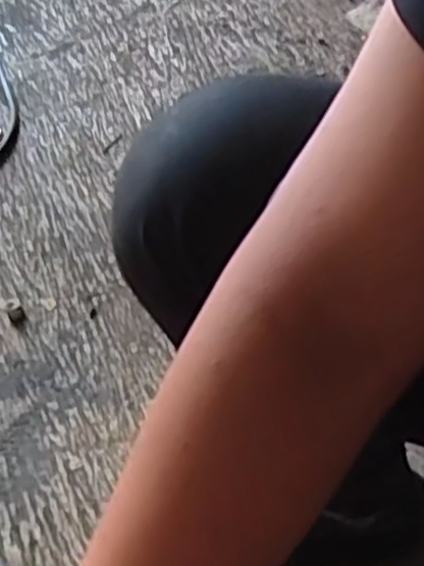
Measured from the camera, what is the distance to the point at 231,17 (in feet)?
3.854

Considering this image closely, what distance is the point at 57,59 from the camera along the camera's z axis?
45.86 inches

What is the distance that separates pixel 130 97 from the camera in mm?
1087

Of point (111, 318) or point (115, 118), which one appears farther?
point (115, 118)

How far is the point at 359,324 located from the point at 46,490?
1.861 feet

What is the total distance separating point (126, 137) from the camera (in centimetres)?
104.9

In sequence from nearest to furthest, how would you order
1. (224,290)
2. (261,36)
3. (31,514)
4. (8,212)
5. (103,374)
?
1. (224,290)
2. (31,514)
3. (103,374)
4. (8,212)
5. (261,36)

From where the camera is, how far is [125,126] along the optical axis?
41.47 inches

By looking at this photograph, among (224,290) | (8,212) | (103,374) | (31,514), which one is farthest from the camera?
(8,212)

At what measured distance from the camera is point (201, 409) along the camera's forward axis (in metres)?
0.289

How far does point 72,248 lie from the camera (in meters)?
0.944

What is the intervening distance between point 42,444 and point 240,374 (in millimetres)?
561

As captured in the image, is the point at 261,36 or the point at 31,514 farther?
the point at 261,36

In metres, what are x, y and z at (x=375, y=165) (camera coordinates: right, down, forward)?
(0.054, -0.038, 0.254)

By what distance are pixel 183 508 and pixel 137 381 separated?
0.540 m

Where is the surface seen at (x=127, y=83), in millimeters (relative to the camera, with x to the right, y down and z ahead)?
(-119, -283, 1106)

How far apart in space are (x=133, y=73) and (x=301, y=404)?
91.5 cm

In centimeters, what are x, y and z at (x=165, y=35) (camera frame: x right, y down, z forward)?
(-6.9, -37.2, 116.6)

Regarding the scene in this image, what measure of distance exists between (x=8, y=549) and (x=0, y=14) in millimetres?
853

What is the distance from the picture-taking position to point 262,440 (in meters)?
0.294

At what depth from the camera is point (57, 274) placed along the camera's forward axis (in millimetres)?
927

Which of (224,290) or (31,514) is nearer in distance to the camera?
(224,290)

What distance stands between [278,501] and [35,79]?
38.04 inches
